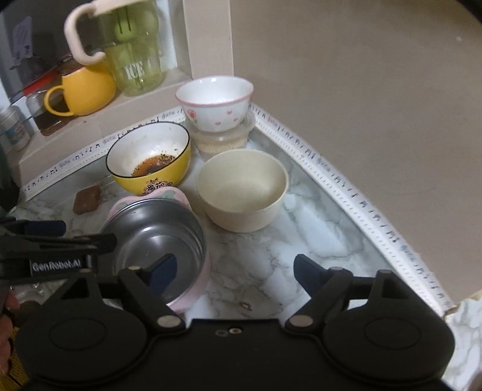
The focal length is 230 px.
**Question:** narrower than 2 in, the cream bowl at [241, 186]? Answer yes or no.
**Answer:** no

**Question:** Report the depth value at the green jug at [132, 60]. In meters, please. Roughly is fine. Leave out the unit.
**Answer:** 0.27

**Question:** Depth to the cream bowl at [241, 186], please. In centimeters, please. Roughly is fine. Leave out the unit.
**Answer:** 34

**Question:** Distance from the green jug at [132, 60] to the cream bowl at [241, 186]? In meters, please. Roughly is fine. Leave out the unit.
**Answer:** 0.27

